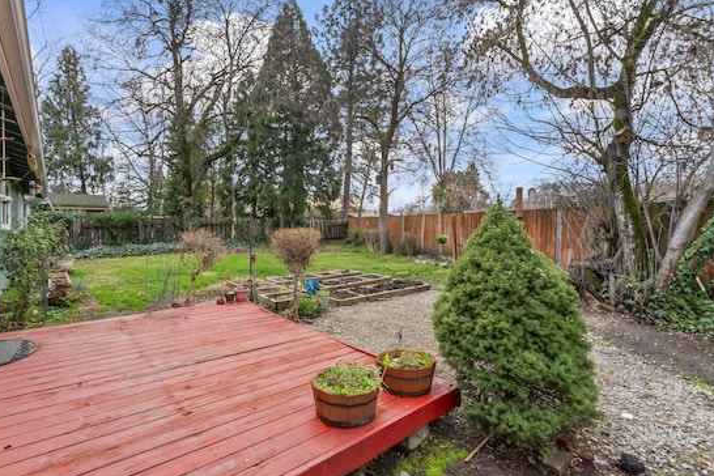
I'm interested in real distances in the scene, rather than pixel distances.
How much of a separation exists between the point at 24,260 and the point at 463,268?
5540 mm

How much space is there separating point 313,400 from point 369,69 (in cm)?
1539

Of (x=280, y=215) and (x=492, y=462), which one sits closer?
(x=492, y=462)

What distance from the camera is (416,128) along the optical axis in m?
15.9

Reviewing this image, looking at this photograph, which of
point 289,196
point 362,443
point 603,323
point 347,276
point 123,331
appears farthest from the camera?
point 289,196

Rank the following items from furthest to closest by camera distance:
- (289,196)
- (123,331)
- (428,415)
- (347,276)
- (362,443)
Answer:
(289,196), (347,276), (123,331), (428,415), (362,443)

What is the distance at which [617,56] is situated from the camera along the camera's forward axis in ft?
19.1

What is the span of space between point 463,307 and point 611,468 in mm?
1296

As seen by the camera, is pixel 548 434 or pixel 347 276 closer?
pixel 548 434

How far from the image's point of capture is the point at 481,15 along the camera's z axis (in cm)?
691

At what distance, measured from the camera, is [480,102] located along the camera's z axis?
7.54m

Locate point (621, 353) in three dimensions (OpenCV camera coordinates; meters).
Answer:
(3.05, 1.33, 4.32)

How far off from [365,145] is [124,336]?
672 inches

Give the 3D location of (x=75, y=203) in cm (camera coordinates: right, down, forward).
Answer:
(-1588, -196, 1950)

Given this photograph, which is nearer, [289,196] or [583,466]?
[583,466]

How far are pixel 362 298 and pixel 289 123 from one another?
44.8 feet

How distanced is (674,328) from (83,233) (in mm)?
17042

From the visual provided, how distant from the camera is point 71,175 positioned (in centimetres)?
2187

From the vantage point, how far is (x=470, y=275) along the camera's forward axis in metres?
2.55

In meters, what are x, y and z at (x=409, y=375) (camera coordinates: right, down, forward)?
(0.36, 0.96, 2.53)

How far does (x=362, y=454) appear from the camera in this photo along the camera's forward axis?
6.73 ft

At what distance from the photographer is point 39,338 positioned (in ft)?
11.7

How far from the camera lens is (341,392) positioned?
2.12 m
